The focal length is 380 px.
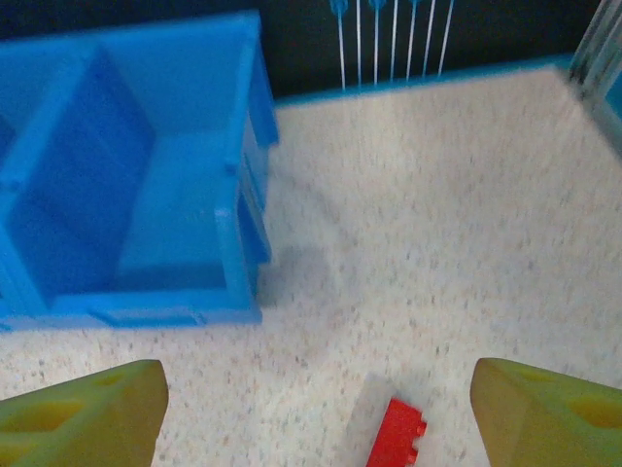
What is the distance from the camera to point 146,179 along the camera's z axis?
1.247 ft

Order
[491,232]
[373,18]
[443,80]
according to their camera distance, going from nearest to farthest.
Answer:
[491,232], [373,18], [443,80]

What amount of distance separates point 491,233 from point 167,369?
10.83 inches

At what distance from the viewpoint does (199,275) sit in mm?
315

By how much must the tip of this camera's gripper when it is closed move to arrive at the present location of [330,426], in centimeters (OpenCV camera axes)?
(1.1, 9.0, 15.6)

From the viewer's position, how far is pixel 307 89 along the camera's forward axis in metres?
0.436

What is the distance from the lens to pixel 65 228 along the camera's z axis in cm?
27.3

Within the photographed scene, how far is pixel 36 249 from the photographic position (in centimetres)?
24.7

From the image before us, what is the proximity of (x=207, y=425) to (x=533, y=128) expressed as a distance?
0.383 meters

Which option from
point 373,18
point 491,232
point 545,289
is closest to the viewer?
point 545,289

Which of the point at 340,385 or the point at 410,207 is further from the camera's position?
the point at 410,207

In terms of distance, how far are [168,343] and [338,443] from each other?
0.145m

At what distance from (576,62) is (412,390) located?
408 millimetres

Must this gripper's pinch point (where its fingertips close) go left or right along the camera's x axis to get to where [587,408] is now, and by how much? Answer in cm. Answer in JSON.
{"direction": "right", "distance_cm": 5.0}

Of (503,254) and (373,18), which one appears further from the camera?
(373,18)

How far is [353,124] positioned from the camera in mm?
394

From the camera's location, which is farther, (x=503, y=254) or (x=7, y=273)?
(x=503, y=254)

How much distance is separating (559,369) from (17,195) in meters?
0.369

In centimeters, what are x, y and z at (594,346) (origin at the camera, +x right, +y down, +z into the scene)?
(19.2, 7.4, 25.6)

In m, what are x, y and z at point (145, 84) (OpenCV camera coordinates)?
(-0.158, -0.145, 0.357)

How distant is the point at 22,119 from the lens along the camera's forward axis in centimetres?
38.9

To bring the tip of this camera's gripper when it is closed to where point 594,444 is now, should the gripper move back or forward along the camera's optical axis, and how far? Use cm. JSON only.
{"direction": "back", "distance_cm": 3.7}

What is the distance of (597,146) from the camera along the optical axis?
34.4 cm

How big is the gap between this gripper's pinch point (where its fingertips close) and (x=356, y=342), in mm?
190

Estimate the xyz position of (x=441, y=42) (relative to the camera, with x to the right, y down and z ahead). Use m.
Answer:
(0.138, -0.208, 0.403)

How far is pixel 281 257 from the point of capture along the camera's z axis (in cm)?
32.0

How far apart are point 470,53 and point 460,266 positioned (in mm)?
261
